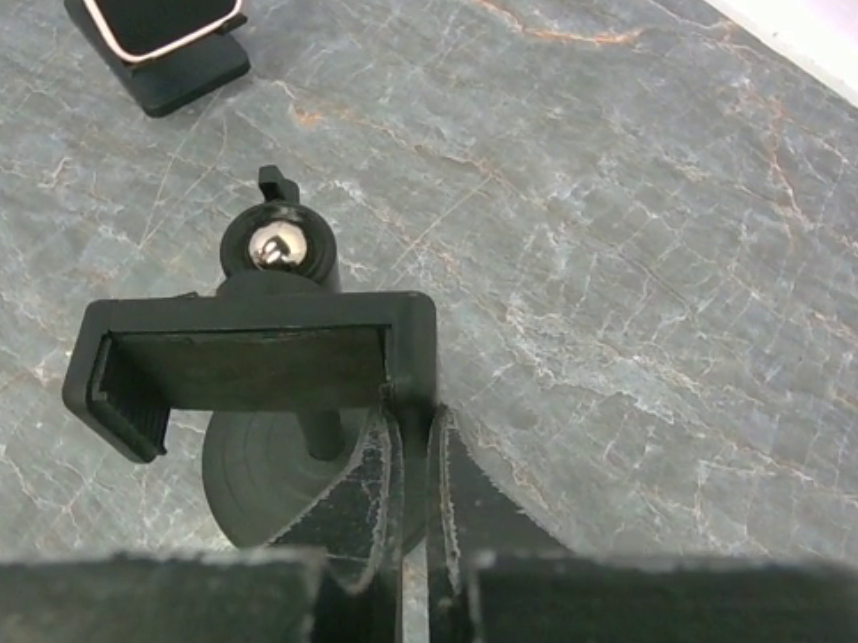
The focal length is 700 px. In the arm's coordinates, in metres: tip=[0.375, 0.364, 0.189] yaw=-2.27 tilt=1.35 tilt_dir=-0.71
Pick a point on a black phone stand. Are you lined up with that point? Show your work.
Black phone stand: at (171, 82)
Where the gripper would land, going straight down: (420, 429)
Offset right in the picture ≈ -0.137 m
Offset up in the picture ≈ 0.265 m
Picture right, in the arm's axes = (cos(yaw), sin(yaw)) = (cos(-2.27), sin(-2.27)) = (-0.644, -0.765)
Picture up, in the arm's axes = (-sin(yaw), cos(yaw)) = (0.765, -0.644)
Move = offset right × picture right + offset up × picture up = -0.137 × (-0.644, -0.765) + 0.265 × (0.765, -0.644) = (0.291, -0.066) m
Goal = tip + move = (0.375, 0.364) + (0.291, -0.066) = (0.666, 0.298) m
Length of the move = √(0.291² + (-0.066)²) = 0.298 m
Lined up (within 0.02 m)? 0.298 ≥ 0.02, so no
